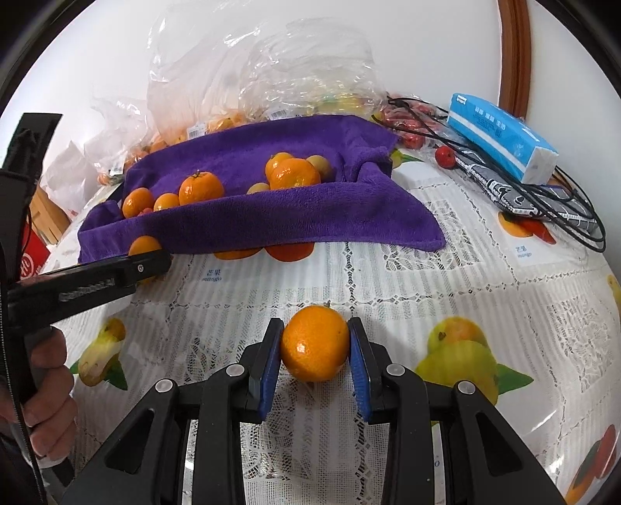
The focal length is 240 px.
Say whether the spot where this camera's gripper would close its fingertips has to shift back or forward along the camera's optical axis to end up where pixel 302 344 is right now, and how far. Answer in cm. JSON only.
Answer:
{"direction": "back", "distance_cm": 3.2}

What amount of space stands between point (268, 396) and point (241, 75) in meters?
0.399

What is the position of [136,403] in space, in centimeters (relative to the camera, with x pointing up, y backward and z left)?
(-8.4, -9.6, 10.9)

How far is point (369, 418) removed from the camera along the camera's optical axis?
0.066 meters

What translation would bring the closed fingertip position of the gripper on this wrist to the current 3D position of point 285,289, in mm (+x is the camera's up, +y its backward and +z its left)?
(21, -19, 19)

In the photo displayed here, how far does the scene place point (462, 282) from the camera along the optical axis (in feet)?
0.441

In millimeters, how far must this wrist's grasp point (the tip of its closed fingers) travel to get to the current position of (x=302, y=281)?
34

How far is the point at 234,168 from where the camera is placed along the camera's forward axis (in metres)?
0.267

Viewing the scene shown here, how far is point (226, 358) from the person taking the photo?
0.120 m

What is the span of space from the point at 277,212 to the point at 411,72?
1.500 feet

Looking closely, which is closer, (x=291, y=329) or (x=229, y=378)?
(x=229, y=378)

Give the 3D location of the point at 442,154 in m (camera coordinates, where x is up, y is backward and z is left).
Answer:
(0.128, -0.228, -0.147)

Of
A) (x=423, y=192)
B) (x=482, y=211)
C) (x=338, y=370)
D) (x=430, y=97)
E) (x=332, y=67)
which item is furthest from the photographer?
(x=430, y=97)

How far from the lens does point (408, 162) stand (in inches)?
9.28

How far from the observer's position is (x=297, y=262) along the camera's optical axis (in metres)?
0.161

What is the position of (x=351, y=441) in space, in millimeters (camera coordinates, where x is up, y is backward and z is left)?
(-79, -85, -16)

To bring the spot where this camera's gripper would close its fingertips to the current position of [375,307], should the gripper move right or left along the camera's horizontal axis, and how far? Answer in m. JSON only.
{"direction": "right", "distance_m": 0.034}

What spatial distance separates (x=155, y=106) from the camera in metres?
0.239

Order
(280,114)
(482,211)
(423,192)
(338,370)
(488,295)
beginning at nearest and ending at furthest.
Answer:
(338,370) → (488,295) → (482,211) → (423,192) → (280,114)

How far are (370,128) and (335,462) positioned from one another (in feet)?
1.036

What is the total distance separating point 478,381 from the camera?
9.3cm

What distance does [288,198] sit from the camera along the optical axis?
0.493 ft

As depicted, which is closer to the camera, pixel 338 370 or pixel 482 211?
pixel 338 370

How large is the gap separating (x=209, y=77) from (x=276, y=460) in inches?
16.97

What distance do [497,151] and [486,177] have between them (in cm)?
6.7

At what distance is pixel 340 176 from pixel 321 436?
0.200 meters
